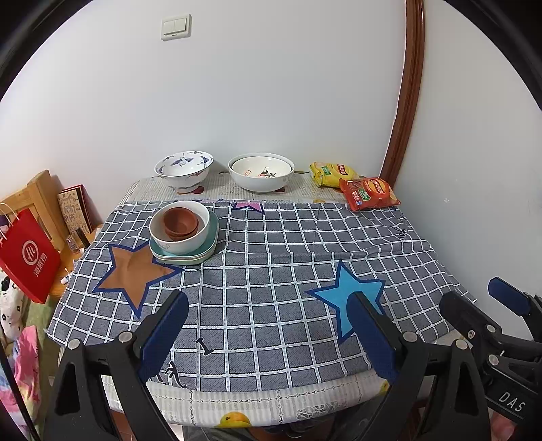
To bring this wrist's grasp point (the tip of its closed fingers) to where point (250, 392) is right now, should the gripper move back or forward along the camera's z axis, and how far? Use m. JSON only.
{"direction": "forward", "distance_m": 0.099}

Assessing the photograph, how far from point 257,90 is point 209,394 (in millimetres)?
740

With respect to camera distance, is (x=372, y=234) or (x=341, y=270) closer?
(x=341, y=270)

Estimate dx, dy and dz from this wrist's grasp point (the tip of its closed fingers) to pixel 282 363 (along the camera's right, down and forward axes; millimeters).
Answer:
(21, 150, 132)

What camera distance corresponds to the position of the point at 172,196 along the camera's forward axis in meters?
0.562

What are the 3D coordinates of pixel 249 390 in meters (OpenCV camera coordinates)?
(-0.024, 0.212, 0.230)

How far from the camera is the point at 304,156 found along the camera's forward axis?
2.306 ft

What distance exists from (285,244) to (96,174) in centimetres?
76.5

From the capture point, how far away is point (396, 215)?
570 mm

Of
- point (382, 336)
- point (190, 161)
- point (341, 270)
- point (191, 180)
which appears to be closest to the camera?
point (382, 336)

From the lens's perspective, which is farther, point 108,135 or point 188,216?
point 108,135

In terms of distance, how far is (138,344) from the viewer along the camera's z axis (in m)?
0.063

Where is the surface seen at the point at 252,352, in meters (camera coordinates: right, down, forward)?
(-0.023, 0.172, 0.274)

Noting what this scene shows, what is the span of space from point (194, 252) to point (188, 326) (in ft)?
0.457

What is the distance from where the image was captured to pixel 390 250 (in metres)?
0.442

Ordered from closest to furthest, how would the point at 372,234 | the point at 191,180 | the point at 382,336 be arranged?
the point at 382,336 → the point at 372,234 → the point at 191,180

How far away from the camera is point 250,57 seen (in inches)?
17.84

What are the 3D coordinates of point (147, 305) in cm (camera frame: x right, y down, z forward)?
(-21.0, 12.2, 30.9)

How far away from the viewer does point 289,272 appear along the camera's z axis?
392mm

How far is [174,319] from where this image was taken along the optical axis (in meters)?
0.091

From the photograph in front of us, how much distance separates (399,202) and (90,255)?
877mm

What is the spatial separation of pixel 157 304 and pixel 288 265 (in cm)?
25.3

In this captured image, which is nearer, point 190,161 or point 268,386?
point 268,386

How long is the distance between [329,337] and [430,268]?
13.15 inches

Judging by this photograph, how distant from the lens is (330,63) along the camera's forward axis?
48.0 centimetres

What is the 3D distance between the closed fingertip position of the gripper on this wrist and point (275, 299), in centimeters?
23.1

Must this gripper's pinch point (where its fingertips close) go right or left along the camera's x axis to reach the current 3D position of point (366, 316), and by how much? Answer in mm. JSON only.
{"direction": "right", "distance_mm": 48}
